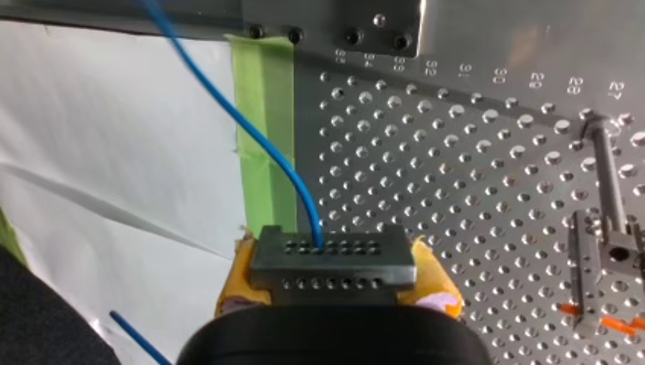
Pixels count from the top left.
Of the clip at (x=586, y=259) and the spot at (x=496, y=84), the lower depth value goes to the clip at (x=586, y=259).
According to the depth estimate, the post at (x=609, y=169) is twenty-two centimetres from the camera.
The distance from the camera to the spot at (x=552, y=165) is twenty-eight centimetres.
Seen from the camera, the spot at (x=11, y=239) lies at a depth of sixty-two centimetres.
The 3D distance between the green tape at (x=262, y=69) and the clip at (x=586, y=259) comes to twenty-four centimetres.
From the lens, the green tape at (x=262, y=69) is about thirty-three centimetres away.
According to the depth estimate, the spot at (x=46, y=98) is forty-five centimetres from the camera.
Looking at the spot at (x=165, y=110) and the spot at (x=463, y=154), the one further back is the spot at (x=165, y=110).
